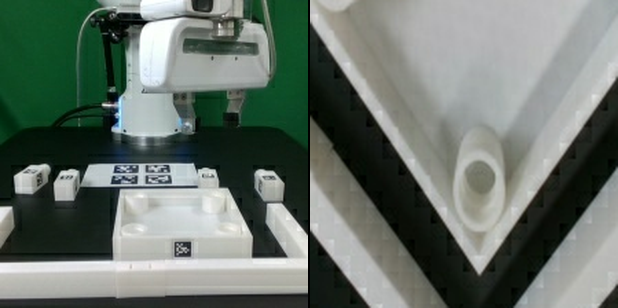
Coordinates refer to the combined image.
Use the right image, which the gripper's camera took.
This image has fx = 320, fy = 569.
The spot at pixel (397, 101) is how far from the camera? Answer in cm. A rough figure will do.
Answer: I'd estimate 21 cm.
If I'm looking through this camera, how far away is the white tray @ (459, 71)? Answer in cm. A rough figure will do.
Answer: 21 cm.
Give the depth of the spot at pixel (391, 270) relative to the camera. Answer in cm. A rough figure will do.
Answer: That's 23 cm.
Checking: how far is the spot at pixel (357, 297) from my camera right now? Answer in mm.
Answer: Approximately 259 mm.
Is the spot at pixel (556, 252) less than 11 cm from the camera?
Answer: No
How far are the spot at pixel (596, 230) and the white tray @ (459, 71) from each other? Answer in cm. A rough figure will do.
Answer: 11 cm
